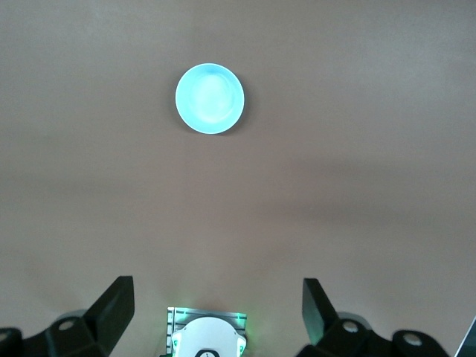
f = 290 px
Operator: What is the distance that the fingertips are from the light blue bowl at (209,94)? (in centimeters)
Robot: 43.6cm from the fingertips.
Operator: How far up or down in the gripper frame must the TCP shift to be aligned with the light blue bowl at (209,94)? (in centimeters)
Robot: You'd move 17.4cm up.
